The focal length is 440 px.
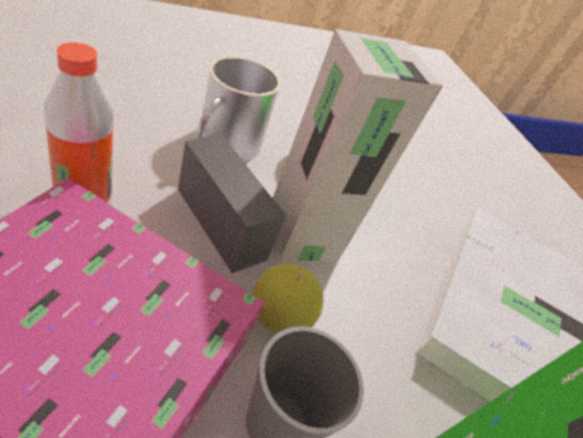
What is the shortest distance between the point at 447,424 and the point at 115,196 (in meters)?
0.38

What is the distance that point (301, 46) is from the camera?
2.802 ft

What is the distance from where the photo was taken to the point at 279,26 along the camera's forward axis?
35.20 inches

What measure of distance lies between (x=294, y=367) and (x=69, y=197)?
9.14 inches

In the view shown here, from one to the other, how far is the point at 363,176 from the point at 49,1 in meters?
0.65

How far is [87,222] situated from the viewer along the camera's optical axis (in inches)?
13.84

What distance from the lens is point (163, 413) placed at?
10.74 inches

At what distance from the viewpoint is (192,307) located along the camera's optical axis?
0.33m

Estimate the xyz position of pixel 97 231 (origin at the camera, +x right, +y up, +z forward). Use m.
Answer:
(-0.158, -0.010, 0.349)

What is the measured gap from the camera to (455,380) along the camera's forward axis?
1.418 ft

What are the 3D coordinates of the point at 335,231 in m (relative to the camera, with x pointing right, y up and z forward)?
(0.043, -0.012, 0.449)

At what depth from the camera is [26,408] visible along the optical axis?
250mm

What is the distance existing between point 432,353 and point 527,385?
0.16 m

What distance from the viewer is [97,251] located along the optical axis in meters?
0.34

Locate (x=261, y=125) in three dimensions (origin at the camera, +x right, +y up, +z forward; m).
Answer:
(-0.037, 0.114, 0.533)

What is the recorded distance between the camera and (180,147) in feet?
1.79
